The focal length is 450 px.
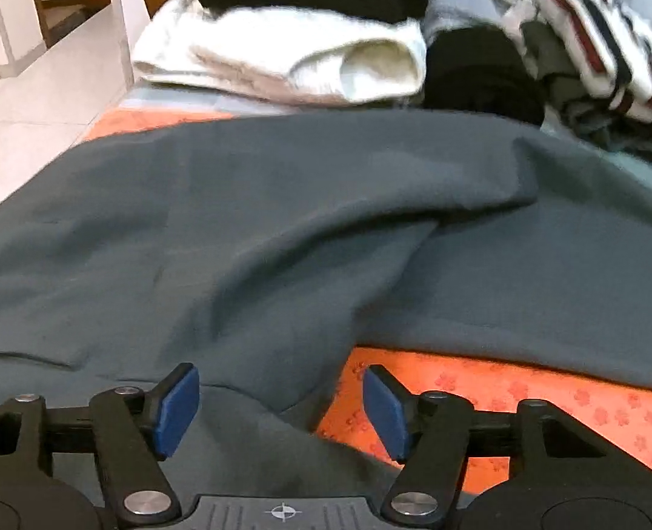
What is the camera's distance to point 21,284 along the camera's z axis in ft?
0.717

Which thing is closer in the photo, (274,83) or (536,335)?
(536,335)

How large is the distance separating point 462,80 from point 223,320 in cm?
27.8

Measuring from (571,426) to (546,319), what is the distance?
0.616 ft

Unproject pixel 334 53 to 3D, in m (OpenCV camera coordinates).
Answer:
(0.011, -0.181, 0.356)

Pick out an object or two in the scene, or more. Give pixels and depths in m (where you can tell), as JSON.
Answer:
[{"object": "grey garment", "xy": [259, 229]}, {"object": "striped sweater", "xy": [610, 53], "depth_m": 0.338}, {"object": "white towel", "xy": [289, 60], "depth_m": 0.350}, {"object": "orange mat", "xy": [612, 419], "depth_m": 0.218}]

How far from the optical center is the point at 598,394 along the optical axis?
0.753ft

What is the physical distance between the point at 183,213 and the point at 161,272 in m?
0.059

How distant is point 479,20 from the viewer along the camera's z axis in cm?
41.6

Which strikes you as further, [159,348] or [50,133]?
[50,133]

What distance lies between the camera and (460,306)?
0.256 meters

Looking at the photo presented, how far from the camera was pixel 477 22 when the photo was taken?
0.412 meters

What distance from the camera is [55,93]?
5.963ft

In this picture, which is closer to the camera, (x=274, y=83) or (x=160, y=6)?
(x=274, y=83)

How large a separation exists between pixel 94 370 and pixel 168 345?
37mm

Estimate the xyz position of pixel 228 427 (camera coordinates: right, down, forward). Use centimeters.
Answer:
(-3.9, 6.7, 17.1)

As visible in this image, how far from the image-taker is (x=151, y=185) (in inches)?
11.23

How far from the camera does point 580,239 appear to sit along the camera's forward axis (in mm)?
301
